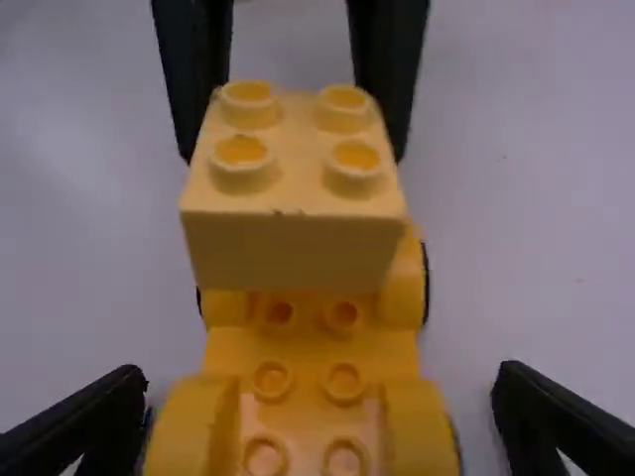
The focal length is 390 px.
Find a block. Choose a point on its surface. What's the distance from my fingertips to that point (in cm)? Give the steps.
Where the fingertips would meet: pixel (321, 385), depth ≈ 9.5 cm
Block: pixel (292, 243), depth ≈ 5.8 cm
Ahead = object depth - fingertip depth = 5.8 - 9.5 = -3.7 cm
Right of the fingertips ≈ -0.5 cm
Down from the fingertips ≈ -3.5 cm
Total distance = √(ahead² + right² + down²) = √((-3.7)² + (-0.5)² + (-3.5)²) = 5.1 cm
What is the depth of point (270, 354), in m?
0.08
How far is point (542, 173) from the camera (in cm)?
16.5
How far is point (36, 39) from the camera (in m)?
0.27
